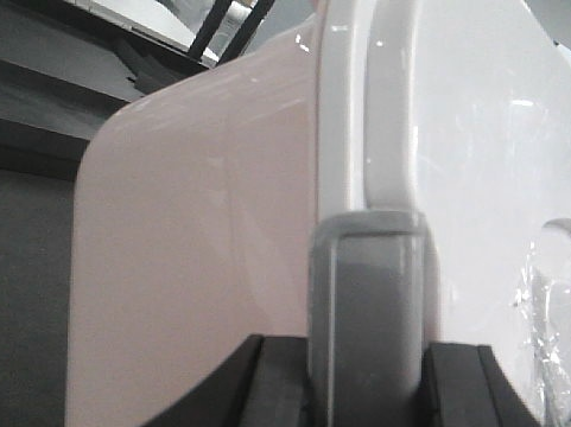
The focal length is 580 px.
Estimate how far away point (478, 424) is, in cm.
8.4
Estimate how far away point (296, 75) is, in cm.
14.8
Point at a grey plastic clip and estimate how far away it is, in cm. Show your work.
Location: (366, 272)
Edge pixels: (310, 329), (422, 332)
Size in pixels = √((422 - 310)² + (332 - 329)²) = 112 px
True size ≈ 1.9 cm
Depth = focal length × true size / size in pixels = 580 × 1.9 / 112 = 9.8 cm
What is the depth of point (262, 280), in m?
0.148
